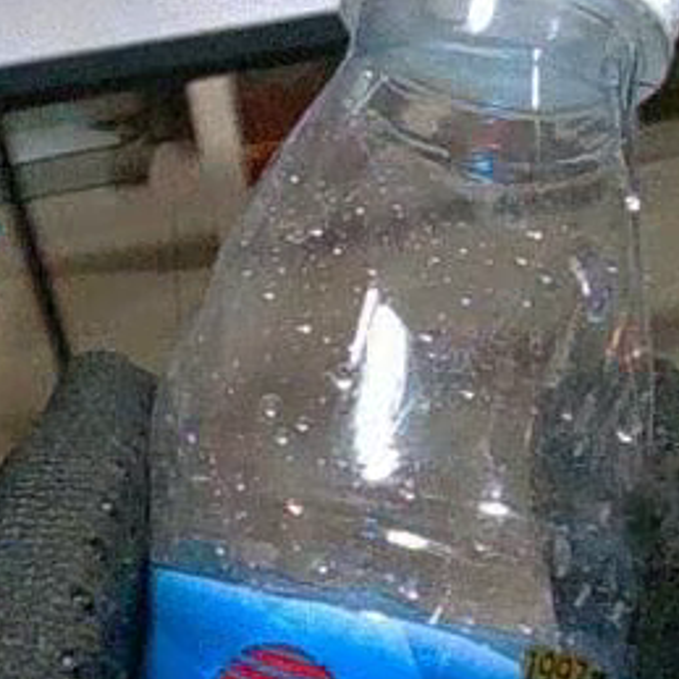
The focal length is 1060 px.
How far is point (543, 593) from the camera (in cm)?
6.9
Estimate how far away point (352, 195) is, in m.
0.08
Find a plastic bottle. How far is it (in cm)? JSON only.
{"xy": [402, 415], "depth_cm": 7.2}
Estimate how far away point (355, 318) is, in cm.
7.6
